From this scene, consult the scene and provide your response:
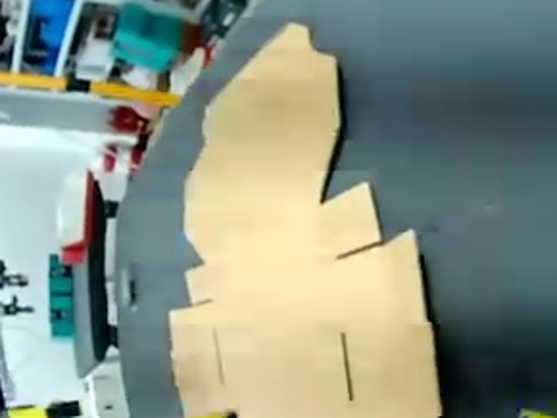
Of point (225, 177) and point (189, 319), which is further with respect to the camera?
point (189, 319)

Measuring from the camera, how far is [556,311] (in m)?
0.138

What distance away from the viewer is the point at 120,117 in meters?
3.447

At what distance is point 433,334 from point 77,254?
1.554 m

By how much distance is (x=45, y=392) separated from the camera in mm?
2468

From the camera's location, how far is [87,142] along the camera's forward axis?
334.7cm

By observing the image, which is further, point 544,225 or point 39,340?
point 39,340

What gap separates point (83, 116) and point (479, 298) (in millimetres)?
3758

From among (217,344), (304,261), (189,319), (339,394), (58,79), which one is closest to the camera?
(339,394)

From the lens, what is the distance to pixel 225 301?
383 millimetres

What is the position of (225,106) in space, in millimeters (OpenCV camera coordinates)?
(-62, -114, 436)

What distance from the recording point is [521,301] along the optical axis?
0.152 meters

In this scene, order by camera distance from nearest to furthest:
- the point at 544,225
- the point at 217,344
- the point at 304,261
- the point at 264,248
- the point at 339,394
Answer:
1. the point at 544,225
2. the point at 339,394
3. the point at 304,261
4. the point at 264,248
5. the point at 217,344

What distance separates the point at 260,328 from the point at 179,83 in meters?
2.614

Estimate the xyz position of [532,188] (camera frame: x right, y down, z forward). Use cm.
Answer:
(11.3, -1.2, 15.5)

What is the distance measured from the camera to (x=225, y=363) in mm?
378

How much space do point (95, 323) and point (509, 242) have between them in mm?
1447

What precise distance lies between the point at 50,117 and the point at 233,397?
3.532 m

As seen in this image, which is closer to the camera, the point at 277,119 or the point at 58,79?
the point at 277,119

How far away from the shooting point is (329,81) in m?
0.288

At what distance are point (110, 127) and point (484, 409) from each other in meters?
3.742

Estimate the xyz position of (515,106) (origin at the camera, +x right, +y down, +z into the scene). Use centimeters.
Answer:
(11.1, -5.4, 16.7)

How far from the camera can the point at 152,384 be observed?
602 mm
